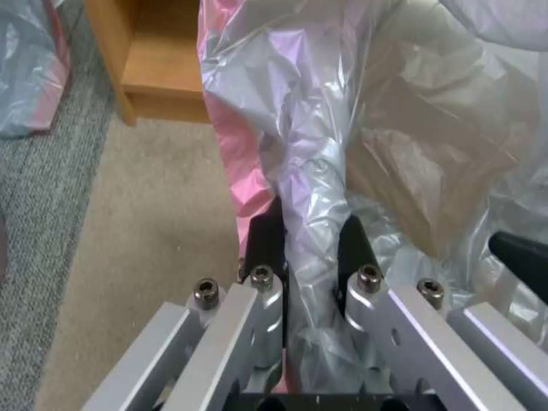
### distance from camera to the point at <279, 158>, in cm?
Approx. 13.2 cm.

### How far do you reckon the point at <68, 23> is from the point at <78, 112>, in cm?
Approx. 17.5 cm.

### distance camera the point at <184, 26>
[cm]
Approx. 47.8 cm.

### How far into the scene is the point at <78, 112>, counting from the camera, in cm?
Approx. 47.4 cm.

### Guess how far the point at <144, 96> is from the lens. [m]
Approx. 0.444 m.

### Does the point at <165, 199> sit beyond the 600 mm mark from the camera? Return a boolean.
False

